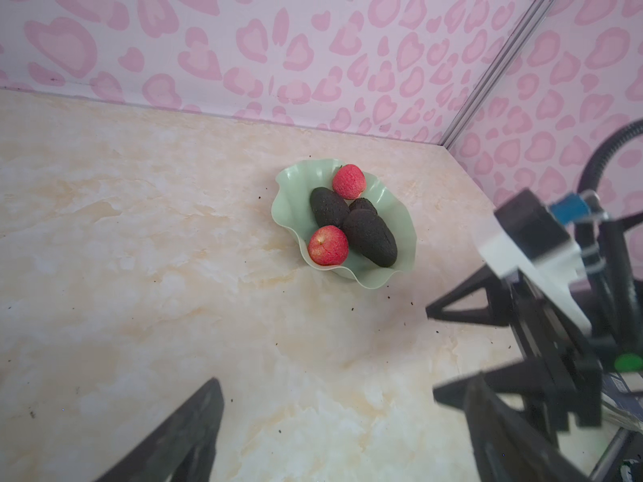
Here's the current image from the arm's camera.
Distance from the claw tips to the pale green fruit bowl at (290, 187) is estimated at 34 centimeters.
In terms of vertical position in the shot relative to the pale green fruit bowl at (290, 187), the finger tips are further down.
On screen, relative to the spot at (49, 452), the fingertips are higher.
